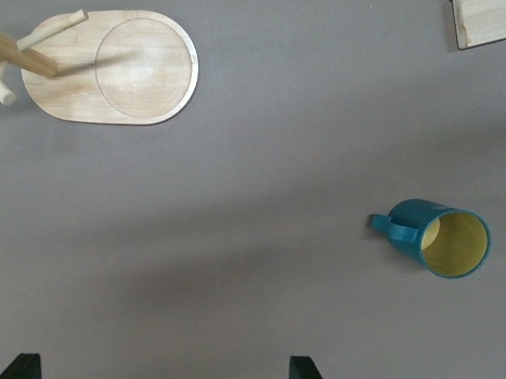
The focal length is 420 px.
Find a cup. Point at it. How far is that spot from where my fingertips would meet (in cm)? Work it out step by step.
Where the fingertips would meet: pixel (166, 363), depth ≈ 16.4 cm
Cup: pixel (445, 238), depth ≈ 51.6 cm
Forward = object depth - fingertip depth = 51.6 - 16.4 = 35.2 cm
Right of the fingertips ≈ 32.3 cm
Down from the fingertips ≈ -2.0 cm
Distance = √(forward² + right² + down²) = √(35.2² + 32.3² + (-2.0)²) = 47.8 cm
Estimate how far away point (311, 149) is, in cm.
53.7
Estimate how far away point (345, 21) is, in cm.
51.0
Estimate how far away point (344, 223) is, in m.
0.554
